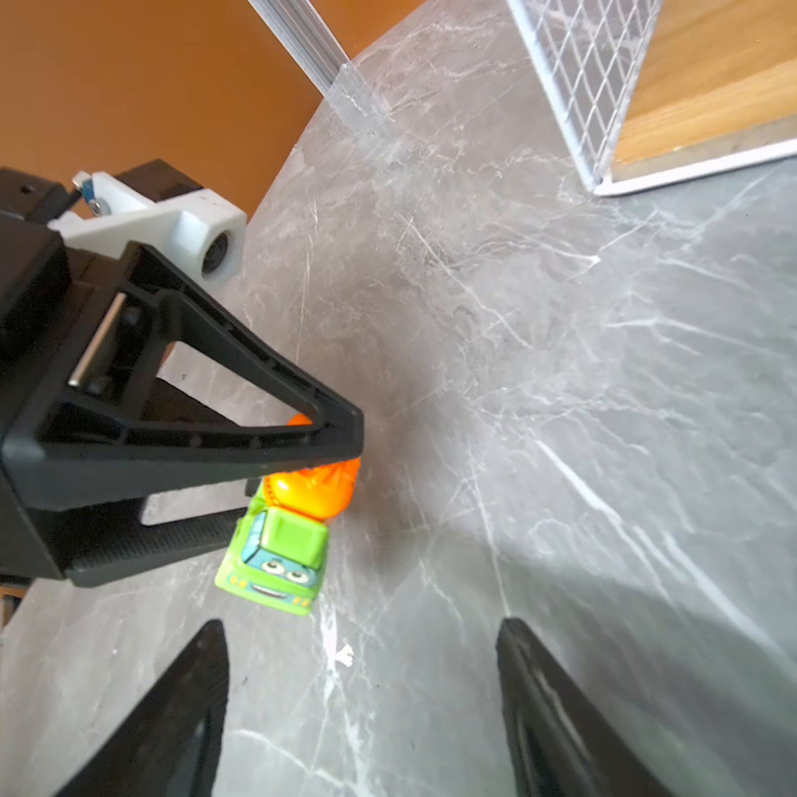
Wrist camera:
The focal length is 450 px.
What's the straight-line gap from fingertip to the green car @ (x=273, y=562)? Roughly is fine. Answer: 4 cm.
